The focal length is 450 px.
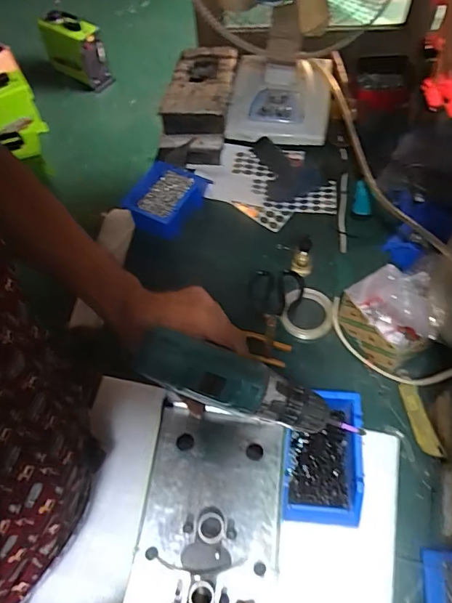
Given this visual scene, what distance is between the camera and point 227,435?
0.510m

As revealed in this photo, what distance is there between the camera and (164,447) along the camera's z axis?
0.493 m

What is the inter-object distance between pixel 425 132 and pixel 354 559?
81.5 cm

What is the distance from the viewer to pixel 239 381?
39.1 cm

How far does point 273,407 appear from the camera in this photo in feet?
1.309

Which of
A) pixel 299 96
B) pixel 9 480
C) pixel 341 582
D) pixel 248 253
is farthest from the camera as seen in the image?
pixel 299 96

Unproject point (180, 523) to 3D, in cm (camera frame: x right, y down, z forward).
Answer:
(-4.6, 22.3, 45.5)

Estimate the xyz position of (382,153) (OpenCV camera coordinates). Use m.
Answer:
(0.324, -0.306, 0.938)

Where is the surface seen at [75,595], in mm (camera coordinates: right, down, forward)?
(-209, 410, 632)

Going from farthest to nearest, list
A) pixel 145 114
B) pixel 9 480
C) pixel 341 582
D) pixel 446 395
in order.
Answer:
pixel 145 114 > pixel 446 395 > pixel 341 582 > pixel 9 480

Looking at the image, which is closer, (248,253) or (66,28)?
(248,253)

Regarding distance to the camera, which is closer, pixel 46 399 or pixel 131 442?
pixel 46 399

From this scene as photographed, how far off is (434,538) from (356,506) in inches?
5.31

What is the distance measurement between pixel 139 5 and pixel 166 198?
1.717 metres

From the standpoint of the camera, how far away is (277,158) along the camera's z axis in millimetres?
1004

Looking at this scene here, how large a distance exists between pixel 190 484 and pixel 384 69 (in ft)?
3.590

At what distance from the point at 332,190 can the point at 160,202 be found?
14.49 inches

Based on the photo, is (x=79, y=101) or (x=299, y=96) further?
(x=79, y=101)

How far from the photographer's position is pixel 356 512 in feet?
2.096

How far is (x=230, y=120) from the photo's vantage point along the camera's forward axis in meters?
1.049

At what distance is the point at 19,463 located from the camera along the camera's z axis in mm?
355

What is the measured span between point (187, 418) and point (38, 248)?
24.0 centimetres

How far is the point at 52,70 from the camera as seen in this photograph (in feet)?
6.623
